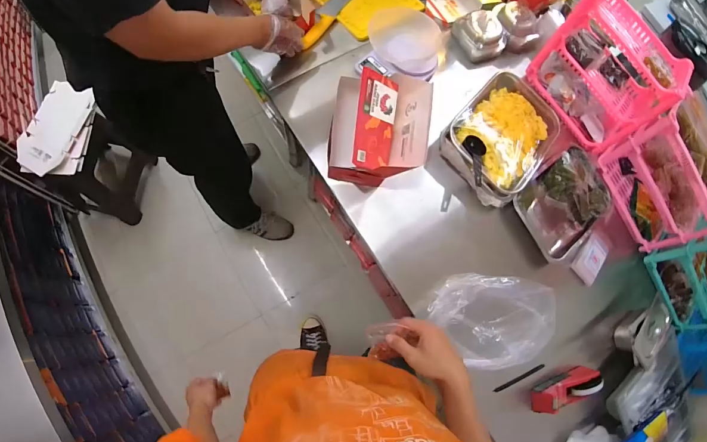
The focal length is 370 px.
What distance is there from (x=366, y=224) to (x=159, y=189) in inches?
47.01

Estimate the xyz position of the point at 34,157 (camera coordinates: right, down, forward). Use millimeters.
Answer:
(-1099, -199, 891)

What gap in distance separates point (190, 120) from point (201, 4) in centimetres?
29.9

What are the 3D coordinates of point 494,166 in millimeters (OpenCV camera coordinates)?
(319, -118, 772)

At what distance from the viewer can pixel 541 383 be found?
0.698 meters

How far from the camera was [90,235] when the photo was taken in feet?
4.713

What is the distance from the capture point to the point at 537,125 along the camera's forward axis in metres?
0.803

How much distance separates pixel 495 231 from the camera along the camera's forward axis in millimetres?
790

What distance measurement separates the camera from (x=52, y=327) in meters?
0.859

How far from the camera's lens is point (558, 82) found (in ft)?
2.651

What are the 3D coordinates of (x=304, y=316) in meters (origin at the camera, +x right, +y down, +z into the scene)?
(-0.194, 0.385, 1.433)

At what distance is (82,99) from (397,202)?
112.3 cm

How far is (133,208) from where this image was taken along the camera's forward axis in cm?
142.5

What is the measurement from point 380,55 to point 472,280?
53.4 centimetres

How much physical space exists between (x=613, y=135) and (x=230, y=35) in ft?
2.987

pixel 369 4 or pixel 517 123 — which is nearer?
pixel 517 123

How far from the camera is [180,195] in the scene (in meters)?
1.508

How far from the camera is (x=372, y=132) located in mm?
639

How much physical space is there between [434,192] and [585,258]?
0.420 meters
